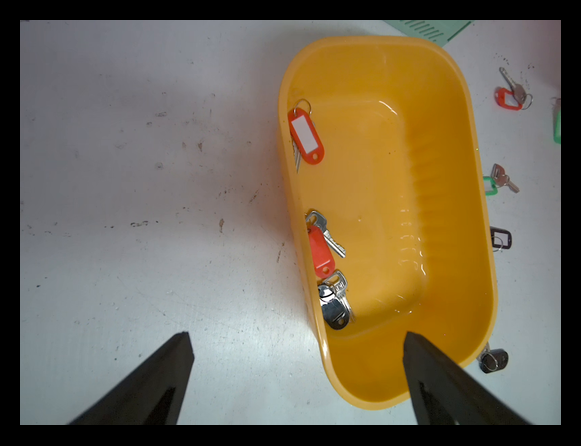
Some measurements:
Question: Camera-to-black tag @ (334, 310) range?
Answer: 216 millimetres.

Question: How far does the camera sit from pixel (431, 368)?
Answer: 77 millimetres.

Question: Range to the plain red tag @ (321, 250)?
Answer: 207 millimetres.

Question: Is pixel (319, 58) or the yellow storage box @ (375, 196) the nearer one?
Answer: Pixel (319, 58).

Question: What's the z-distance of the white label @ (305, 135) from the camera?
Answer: 206 millimetres.

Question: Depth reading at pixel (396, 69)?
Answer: 188 millimetres.

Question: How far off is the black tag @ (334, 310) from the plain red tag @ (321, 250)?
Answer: 57 millimetres.

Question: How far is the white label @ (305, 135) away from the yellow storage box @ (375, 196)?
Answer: 90 millimetres.

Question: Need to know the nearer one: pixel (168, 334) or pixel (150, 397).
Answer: Pixel (150, 397).

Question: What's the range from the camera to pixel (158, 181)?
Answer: 180 millimetres.

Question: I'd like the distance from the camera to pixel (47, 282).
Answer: 163 millimetres.

